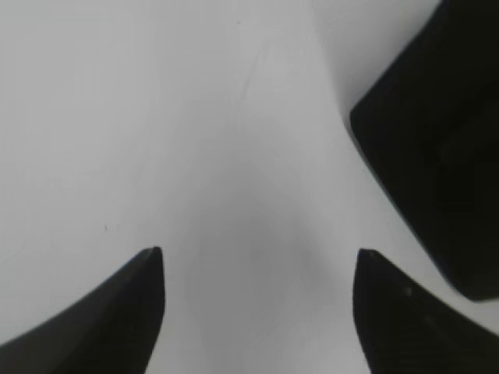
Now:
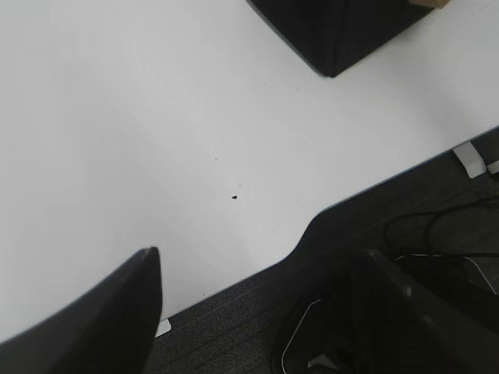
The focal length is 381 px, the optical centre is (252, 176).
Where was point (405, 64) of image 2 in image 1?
out of view
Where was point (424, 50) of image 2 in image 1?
out of view
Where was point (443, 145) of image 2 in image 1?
out of view
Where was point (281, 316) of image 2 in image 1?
out of view
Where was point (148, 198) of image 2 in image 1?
out of view
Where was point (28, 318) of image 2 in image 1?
out of view
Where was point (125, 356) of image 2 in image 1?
on the gripper
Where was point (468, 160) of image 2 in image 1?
out of view
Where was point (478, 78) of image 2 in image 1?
out of view
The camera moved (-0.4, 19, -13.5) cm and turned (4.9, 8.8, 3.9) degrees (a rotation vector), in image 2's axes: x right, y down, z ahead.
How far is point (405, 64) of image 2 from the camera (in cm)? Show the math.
Same point in image 1: out of view, so can't triangulate
Estimated depth: about 42.2 cm
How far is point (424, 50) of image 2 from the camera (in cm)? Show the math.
Same point in image 1: out of view, so can't triangulate
Estimated depth: about 42.8 cm
